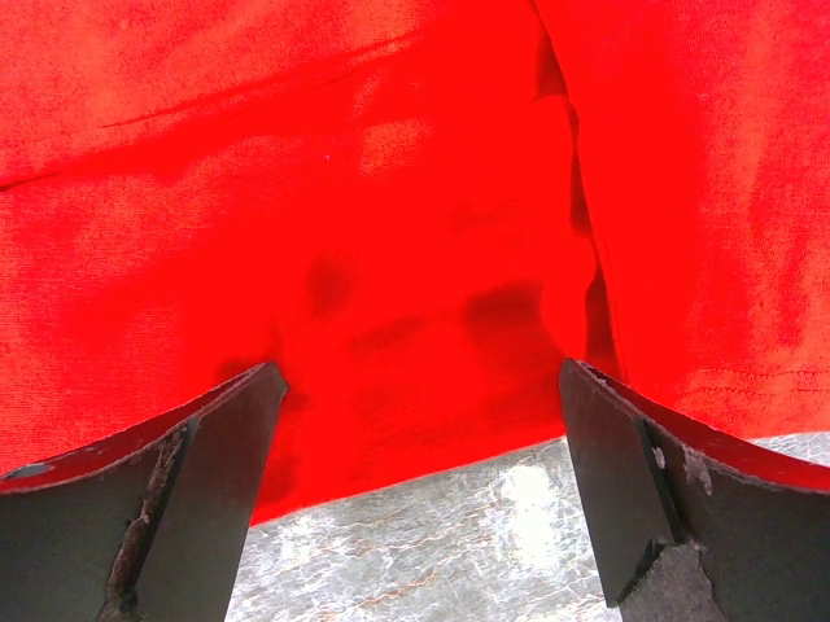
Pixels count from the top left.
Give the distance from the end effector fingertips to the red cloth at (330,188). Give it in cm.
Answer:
5.9
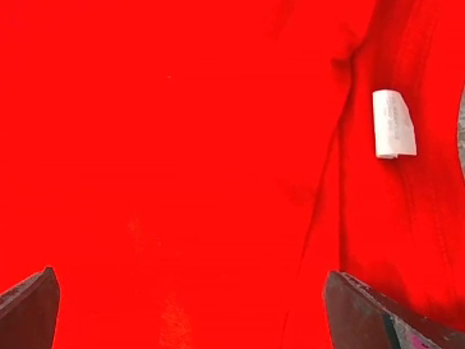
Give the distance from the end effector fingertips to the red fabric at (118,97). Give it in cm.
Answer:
10.8
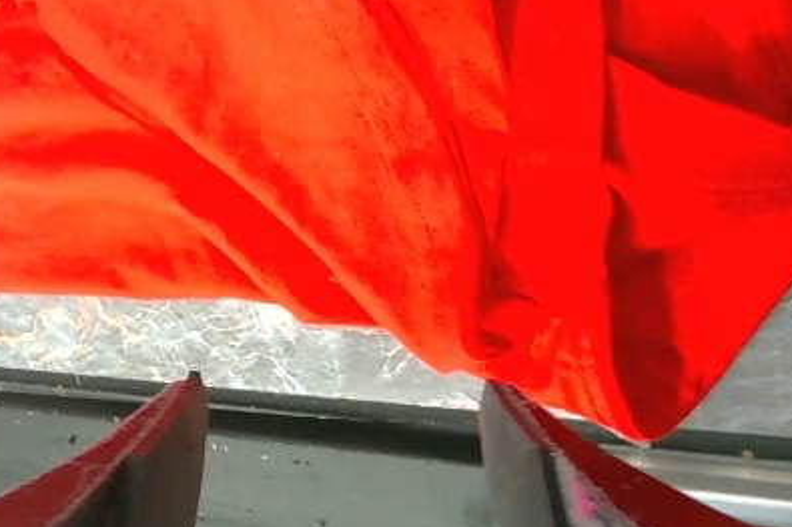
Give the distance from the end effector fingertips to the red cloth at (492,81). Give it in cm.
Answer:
10.0
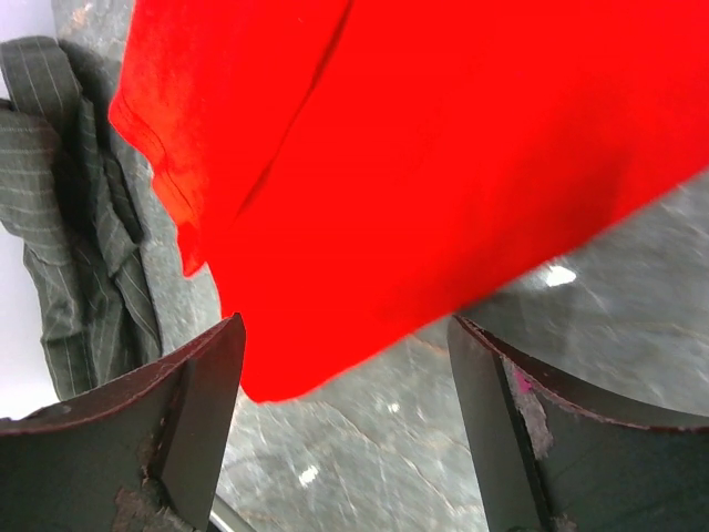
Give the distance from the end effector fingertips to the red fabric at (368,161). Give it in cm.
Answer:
5.9
